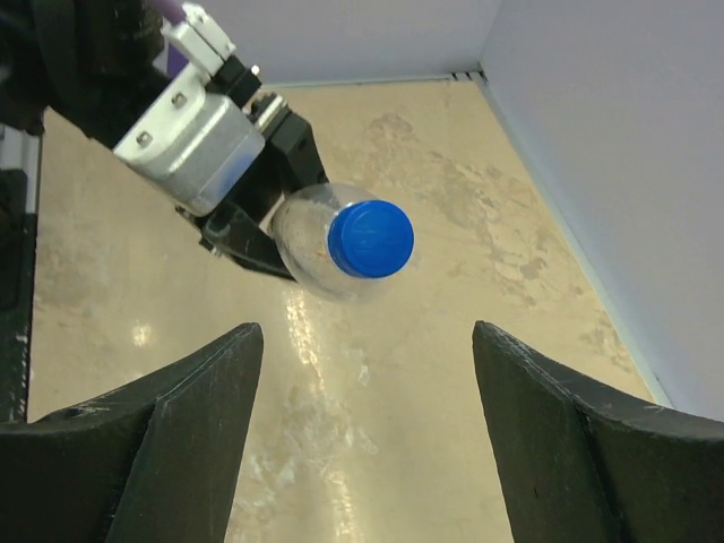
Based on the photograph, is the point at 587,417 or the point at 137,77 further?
the point at 137,77

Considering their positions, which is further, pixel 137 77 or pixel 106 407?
pixel 137 77

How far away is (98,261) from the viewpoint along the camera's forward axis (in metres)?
0.534

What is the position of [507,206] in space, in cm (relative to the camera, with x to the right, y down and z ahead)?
(21.0, -11.1, 68.5)

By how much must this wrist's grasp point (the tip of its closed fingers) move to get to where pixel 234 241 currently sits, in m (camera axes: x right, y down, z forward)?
(-0.068, -0.037, 0.078)

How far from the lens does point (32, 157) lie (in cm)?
58.7

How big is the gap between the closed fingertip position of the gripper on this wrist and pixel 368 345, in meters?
0.393

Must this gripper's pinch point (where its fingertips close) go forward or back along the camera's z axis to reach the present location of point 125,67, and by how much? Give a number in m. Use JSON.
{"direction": "forward", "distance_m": 0.065}

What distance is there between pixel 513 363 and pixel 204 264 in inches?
20.09

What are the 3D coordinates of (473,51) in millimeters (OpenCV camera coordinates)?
(197, -436, 848)

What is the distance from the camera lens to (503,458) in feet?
0.381

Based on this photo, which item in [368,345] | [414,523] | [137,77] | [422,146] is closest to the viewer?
[137,77]

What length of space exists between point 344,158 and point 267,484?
459mm

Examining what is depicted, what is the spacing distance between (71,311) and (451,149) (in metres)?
0.579

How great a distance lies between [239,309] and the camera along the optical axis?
533mm

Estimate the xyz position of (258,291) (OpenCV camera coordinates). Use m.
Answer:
(-0.139, 0.016, 0.549)

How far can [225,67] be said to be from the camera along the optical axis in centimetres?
16.8

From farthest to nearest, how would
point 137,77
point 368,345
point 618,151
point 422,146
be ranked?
point 422,146, point 618,151, point 368,345, point 137,77

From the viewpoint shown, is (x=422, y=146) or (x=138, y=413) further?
(x=422, y=146)

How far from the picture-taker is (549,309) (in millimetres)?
605

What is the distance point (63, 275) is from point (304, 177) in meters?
0.426

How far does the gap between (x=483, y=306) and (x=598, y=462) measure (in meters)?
0.535

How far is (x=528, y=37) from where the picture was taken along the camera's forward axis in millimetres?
728

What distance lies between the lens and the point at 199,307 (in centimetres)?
52.7

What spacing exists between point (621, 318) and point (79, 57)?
657 mm

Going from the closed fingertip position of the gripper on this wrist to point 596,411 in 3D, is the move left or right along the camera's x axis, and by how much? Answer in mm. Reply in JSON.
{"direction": "right", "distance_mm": 41}

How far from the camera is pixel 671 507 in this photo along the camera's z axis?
2.23 inches
